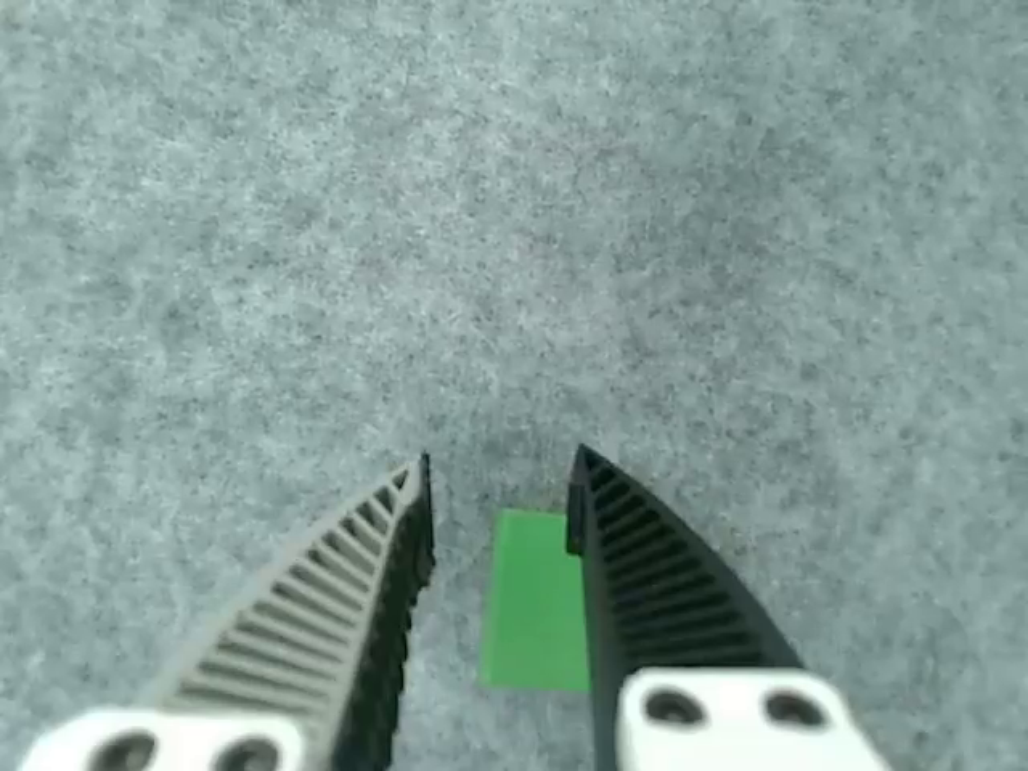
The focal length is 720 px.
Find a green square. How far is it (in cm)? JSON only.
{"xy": [534, 635], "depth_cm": 15.0}
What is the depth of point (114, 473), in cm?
14.7
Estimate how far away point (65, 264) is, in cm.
15.1
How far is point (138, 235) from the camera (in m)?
0.15
